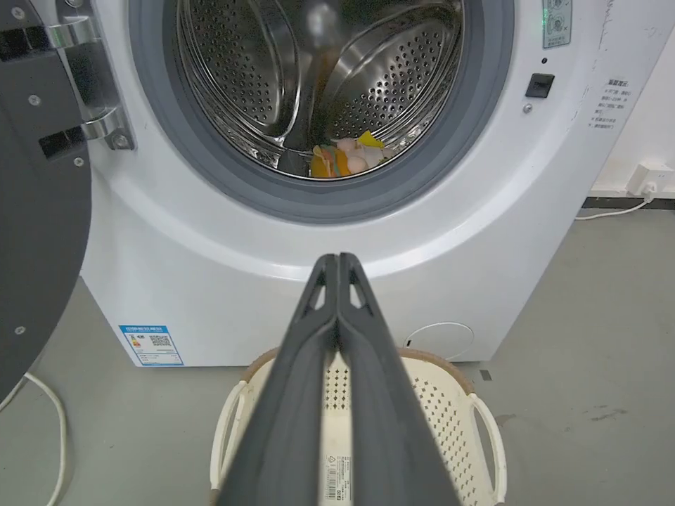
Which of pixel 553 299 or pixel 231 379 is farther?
pixel 553 299

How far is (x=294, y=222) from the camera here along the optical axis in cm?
43.0

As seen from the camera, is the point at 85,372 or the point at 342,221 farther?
the point at 85,372

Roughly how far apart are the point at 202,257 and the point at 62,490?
40.7 centimetres

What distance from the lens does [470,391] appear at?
0.431 meters

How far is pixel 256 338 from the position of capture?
53.9 centimetres

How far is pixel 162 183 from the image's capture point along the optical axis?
1.288 ft

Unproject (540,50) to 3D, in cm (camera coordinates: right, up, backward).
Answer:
(19.1, 19.1, -31.7)

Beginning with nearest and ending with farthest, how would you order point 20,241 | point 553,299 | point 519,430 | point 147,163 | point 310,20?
point 20,241, point 147,163, point 519,430, point 310,20, point 553,299

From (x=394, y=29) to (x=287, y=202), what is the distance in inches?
19.16

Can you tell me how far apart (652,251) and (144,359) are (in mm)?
1271

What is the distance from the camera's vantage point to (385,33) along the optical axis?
677mm

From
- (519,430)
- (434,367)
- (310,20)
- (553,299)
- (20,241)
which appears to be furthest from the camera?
(553,299)

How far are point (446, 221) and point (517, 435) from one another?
0.399m

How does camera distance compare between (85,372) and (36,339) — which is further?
(85,372)

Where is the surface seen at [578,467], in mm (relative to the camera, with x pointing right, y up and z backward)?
(384, -342, -503)

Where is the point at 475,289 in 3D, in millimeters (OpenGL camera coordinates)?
(199, -52, -484)

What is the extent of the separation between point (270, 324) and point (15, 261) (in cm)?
30.5

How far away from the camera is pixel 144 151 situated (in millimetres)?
371

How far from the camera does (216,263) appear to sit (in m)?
0.442

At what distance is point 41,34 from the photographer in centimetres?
26.6

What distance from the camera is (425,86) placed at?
2.386 feet

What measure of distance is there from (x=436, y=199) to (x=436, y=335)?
9.66 inches
